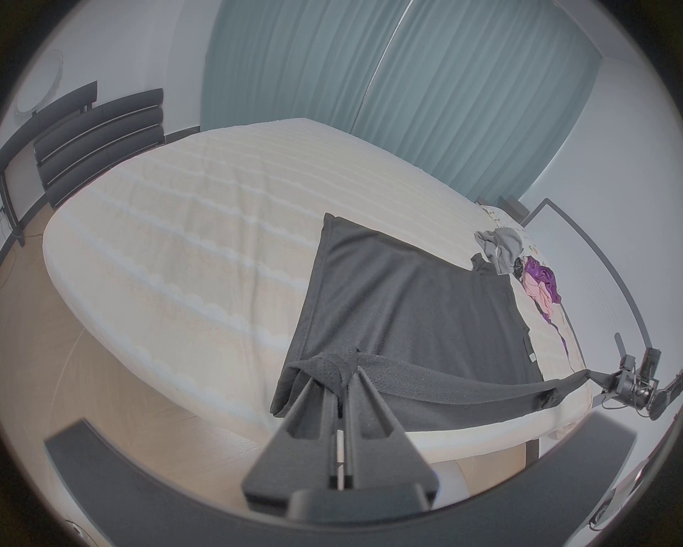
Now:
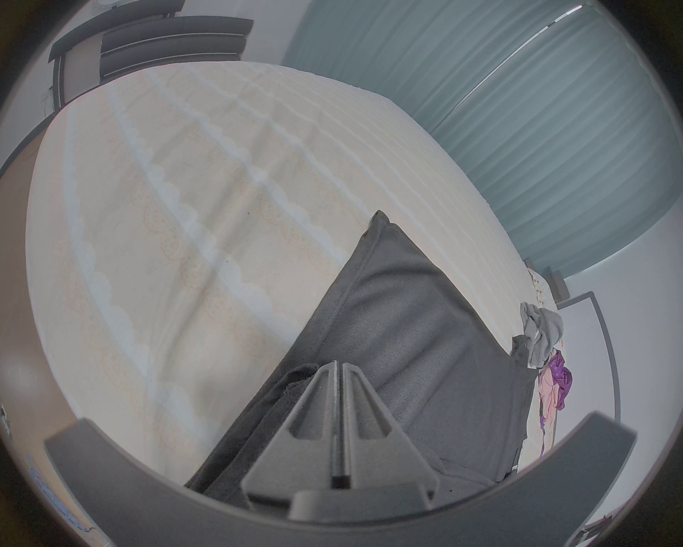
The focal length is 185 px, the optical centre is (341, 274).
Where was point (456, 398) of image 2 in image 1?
[423, 299]
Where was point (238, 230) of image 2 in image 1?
[257, 249]
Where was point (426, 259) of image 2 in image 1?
[367, 228]
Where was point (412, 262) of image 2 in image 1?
[357, 232]
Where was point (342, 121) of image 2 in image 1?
[280, 162]
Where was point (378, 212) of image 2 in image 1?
[326, 214]
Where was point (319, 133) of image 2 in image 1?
[270, 179]
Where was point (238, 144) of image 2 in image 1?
[229, 206]
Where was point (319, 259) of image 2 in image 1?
[303, 249]
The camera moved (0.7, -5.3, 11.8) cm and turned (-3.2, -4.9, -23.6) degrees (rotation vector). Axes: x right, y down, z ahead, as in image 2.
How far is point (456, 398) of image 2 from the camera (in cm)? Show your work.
Same point in image 1: (423, 299)
Lens distortion: too large to triangulate
Depth ≈ 15.5 cm
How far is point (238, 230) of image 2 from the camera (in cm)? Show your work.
Same point in image 1: (257, 249)
Lens distortion: too large to triangulate
Depth ≈ 12.2 cm
